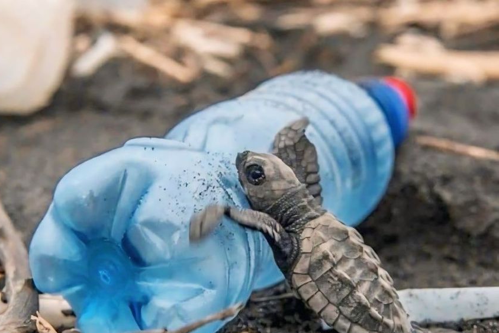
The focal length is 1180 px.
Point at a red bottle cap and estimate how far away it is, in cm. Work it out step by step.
Position in the image: (404, 93)
Opposite edges: (392, 76), (416, 115)
Span in the image = √((416 - 392)² + (115 - 76)²) = 46 px
True span ≈ 2.8 cm
Distance = focal length · true span / span in the image = 1180 · 2.8 / 46 = 71.8 cm
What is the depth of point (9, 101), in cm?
89.4
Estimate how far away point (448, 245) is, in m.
0.695
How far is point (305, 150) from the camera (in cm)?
55.5
